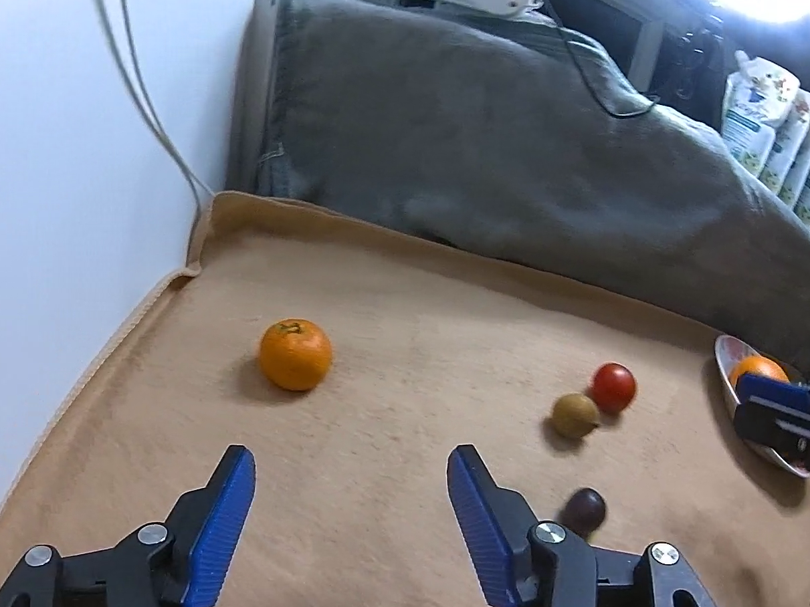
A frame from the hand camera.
For a person facing the camera, which one is on their left, the red tomato at (x=614, y=387) or the small orange fruit at (x=294, y=347)?
A. the red tomato
B. the small orange fruit
-> A
If I tell you to grab whichever is farther right in the image, which do you take, the small orange fruit at (x=294, y=347) or the red tomato at (x=614, y=387)?
A. the red tomato
B. the small orange fruit
-> A
